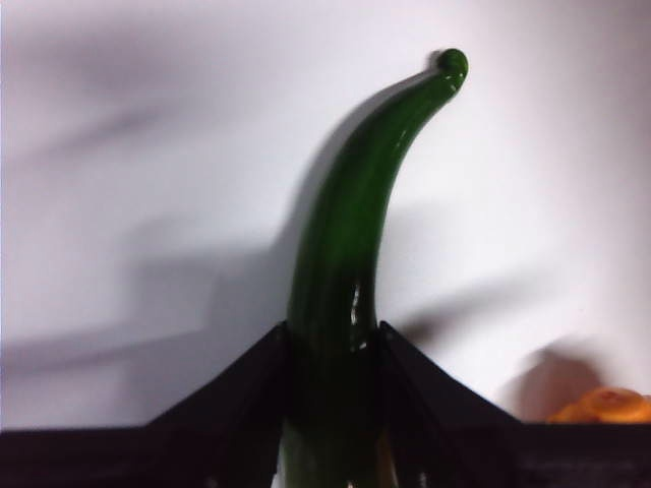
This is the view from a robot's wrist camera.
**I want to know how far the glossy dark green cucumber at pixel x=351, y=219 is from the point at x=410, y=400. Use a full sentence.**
The glossy dark green cucumber at pixel x=351, y=219 and the point at x=410, y=400 sit about 5 cm from each other.

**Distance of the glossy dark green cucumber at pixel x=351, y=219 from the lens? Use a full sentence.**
The range from the camera to the glossy dark green cucumber at pixel x=351, y=219 is 13 cm.

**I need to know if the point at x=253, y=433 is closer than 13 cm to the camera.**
Yes

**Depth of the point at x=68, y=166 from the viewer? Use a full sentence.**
Along the camera's viewing axis, the point at x=68, y=166 is 14 cm out.

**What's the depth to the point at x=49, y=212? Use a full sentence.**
In camera coordinates, the point at x=49, y=212 has a depth of 14 cm.

